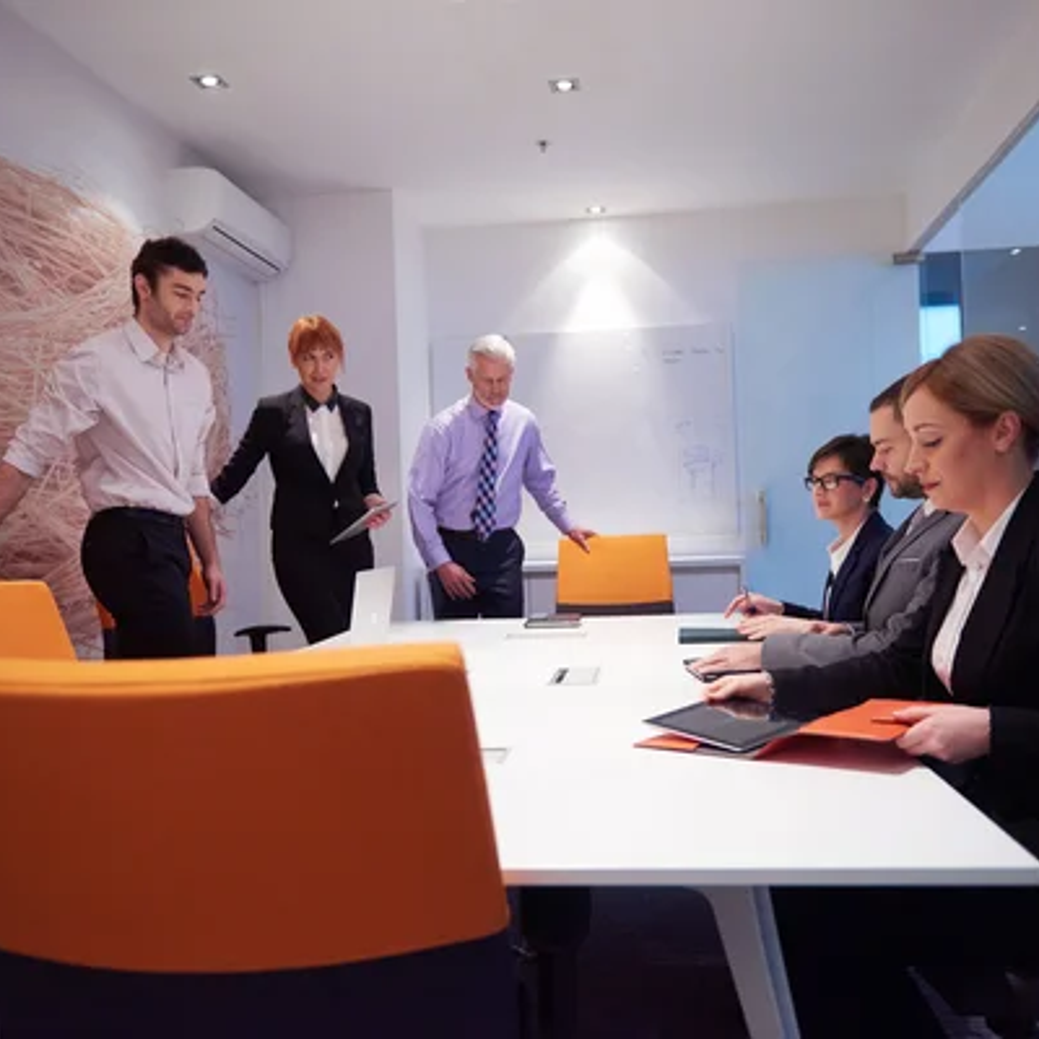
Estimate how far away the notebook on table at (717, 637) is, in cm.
238.9
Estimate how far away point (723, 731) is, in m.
1.373
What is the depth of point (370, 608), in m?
2.309
